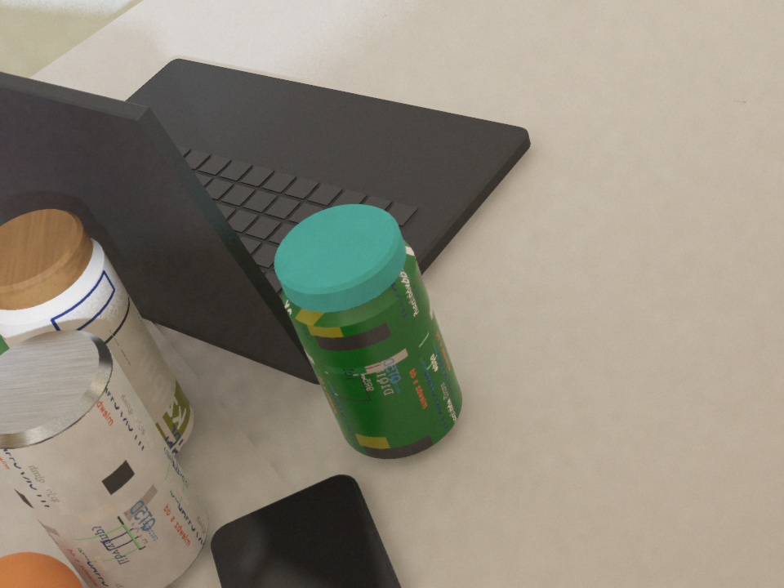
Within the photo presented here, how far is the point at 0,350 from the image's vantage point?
663mm

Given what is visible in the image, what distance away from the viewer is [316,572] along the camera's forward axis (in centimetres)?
56.1

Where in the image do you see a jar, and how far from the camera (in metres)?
[369,330], 0.545 metres

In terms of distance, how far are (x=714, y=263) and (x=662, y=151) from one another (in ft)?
0.332

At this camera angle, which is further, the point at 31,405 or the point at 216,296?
the point at 216,296

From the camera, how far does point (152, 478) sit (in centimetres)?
55.4

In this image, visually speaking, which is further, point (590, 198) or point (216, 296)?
point (590, 198)

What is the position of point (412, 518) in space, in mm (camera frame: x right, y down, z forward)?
(10, 104, 581)

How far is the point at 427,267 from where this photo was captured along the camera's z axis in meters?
0.698

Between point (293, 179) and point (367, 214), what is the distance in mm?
223

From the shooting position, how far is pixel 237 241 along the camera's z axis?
1.875ft

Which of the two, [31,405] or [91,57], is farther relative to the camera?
[91,57]

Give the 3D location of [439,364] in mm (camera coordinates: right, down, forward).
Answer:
(22, 33, 586)

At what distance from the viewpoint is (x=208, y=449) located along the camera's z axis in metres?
0.646

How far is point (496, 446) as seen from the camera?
1.965 feet

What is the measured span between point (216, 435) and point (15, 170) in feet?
0.561

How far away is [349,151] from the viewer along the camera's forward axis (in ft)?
2.565

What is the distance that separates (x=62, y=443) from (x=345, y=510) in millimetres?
139
